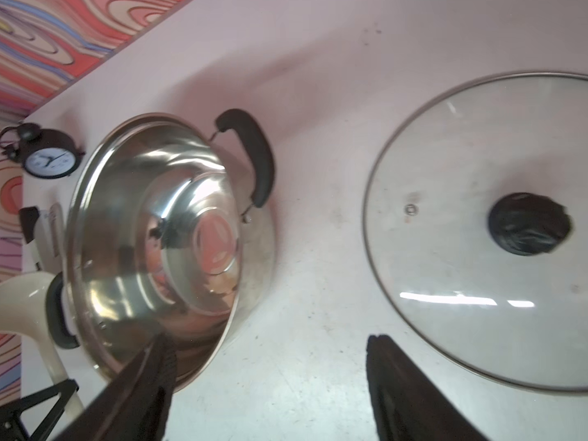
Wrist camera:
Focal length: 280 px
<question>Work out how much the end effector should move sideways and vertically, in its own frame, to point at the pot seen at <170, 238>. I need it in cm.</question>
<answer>Left 16.8 cm, down 15.5 cm</answer>
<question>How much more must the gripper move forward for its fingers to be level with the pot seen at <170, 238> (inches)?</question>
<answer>Approx. 11.2 in</answer>
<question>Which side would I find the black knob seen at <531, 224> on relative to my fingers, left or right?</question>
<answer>Right</answer>
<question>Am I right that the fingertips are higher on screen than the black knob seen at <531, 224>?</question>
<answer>No</answer>
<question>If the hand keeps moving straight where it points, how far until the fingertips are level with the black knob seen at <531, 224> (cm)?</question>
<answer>Approx. 10.5 cm</answer>
